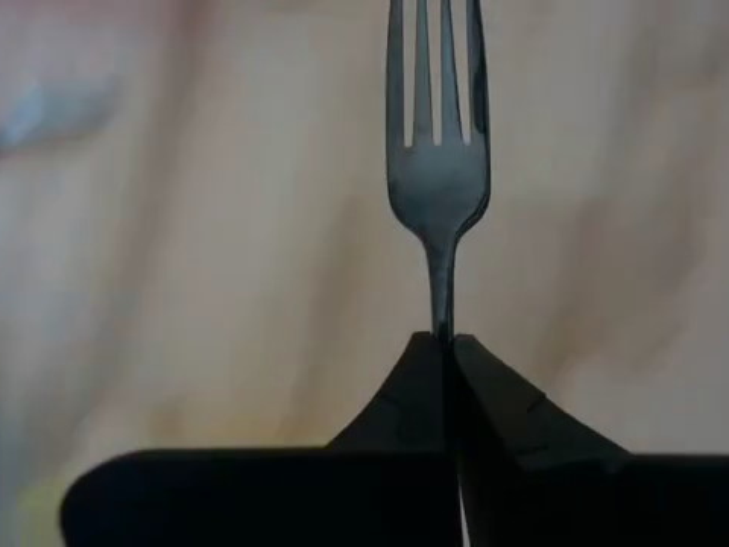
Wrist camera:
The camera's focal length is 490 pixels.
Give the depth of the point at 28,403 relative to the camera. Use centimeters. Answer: Maybe 32.4 centimeters.
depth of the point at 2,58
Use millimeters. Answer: I'd say 349 millimeters.
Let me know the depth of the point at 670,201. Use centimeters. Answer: About 23.4 centimeters from the camera.
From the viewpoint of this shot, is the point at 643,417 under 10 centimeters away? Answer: No.
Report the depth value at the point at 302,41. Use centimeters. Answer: Looks like 29.3 centimeters.
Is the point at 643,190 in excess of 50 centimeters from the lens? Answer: No.
